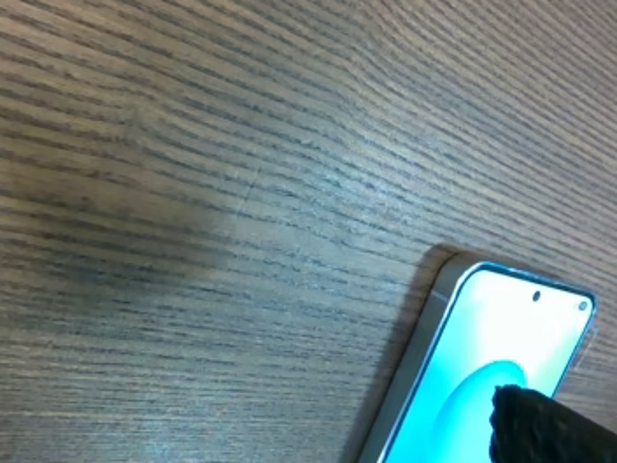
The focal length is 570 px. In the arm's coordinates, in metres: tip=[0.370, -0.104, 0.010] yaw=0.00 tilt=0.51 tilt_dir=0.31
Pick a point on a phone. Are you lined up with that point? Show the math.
Phone: pixel (503, 327)
Spot straight below the gripper: (176, 345)
Error right in the image ~ 0.093 m
Error up in the image ~ -0.015 m, after correcting for the viewing angle (in raw pixels, the point is above the landing spot)
Image right, in the arm's axes = (cos(yaw), sin(yaw)) = (cos(0.00), sin(0.00)) = (1.000, 0.000)
Image up, in the arm's axes = (-sin(yaw), cos(yaw)) = (0.000, 1.000)
Move = error right * image right + error up * image up = 0.093 * (1.000, 0.000) + (-0.015) * (0.000, 1.000) = (0.093, -0.015) m
Goal = tip + move = (0.370, -0.104) + (0.093, -0.015) = (0.463, -0.119) m
Length of the move = sqrt(0.093**2 + (-0.015)**2) = 0.094 m
Lined up (within 0.02 m)? 0.094 >= 0.02, so no
